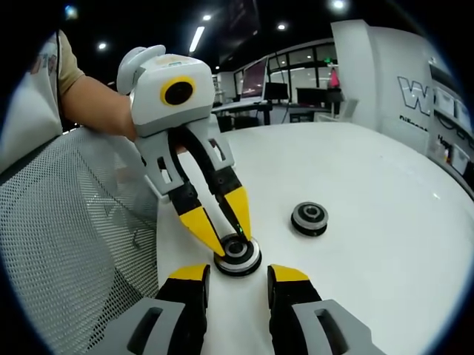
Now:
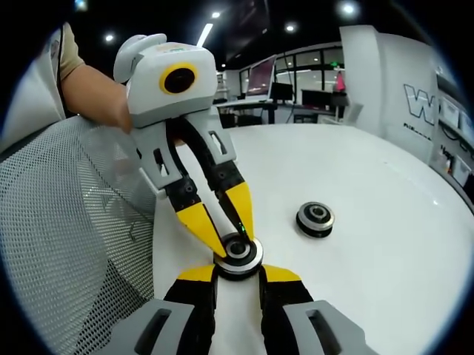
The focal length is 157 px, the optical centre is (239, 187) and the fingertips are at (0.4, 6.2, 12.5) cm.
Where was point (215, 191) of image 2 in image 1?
[216, 195]
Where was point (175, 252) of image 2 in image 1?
[179, 254]
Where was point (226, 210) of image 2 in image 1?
[225, 212]
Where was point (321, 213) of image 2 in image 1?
[315, 212]
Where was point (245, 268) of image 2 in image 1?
[243, 266]
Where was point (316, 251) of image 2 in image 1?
[312, 249]
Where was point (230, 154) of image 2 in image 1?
[229, 160]
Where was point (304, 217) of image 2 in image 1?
[298, 217]
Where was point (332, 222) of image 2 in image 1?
[326, 220]
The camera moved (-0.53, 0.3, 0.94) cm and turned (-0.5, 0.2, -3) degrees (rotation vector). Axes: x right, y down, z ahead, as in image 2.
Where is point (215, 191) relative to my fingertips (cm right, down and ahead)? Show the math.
Same point in image 1: (216, 195)
Lens distortion: small
Without the rotation = (216, 195) rotated by (0.5, -0.2, 3) degrees = (215, 192)
Shift in y = 192 − 191 = 1 px, too small to triangulate
Estimated depth ≈ 13.4 cm
Right of the camera = (x − centre x) × depth / focal length = (215 − 239) × 13.4 / 157 = -2.0 cm
Down from the camera = (y − centre y) × depth / focal length = (191 − 187) × 13.4 / 157 = 0.3 cm
Offset = (right, down, depth) − fingertips = (-2.0, 0.3, 13.4) − (0.4, 6.2, 12.5) = (-2.4, -5.9, 0.9) cm
Between the fingers? no
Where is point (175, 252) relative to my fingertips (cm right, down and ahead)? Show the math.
Same point in image 1: (179, 254)
Lens distortion: too large to triangulate
Estimated depth ≈ 13.9 cm
Right of the camera ≈ -6.4 cm
Down from the camera ≈ 6.6 cm
Offset = (right, down, depth) − fingertips = (-6.4, 6.6, 13.9) − (0.4, 6.2, 12.5) = (-6.8, 0.4, 1.4) cm
Between the fingers? no
